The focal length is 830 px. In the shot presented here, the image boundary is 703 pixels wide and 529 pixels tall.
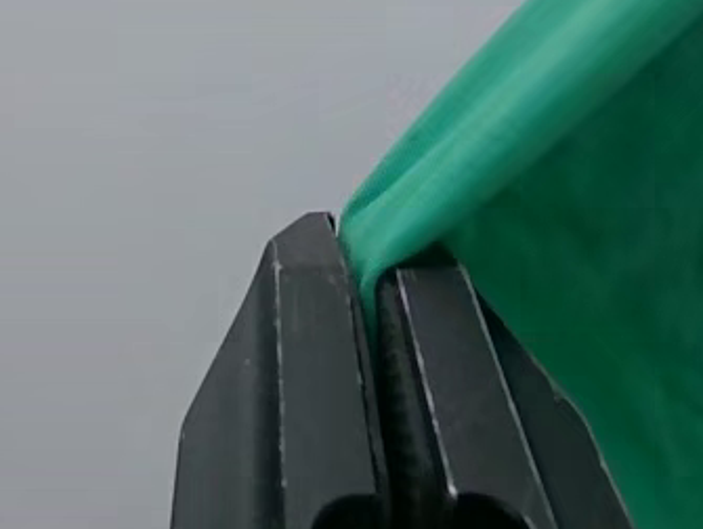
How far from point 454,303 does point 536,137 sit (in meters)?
0.017

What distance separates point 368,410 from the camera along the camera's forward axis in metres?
0.071

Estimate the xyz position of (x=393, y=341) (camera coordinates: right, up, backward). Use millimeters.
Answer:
(4, -7, -76)

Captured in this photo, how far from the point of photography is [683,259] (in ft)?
0.378

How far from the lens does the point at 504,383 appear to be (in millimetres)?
71

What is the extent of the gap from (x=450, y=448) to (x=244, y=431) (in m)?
0.016

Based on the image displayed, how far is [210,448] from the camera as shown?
2.68 inches

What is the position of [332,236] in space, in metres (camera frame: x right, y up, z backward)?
(-0.002, 0.003, -0.086)

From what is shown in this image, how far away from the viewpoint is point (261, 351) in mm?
74

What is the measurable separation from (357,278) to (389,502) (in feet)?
0.080

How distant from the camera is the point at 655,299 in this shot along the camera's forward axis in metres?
0.117

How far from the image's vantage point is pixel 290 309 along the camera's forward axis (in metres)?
0.076

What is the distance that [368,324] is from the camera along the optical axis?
0.262 ft

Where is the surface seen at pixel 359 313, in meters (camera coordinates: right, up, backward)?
(0.001, -0.004, -0.079)

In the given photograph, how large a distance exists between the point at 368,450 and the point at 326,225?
27mm

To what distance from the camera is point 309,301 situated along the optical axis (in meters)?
0.078
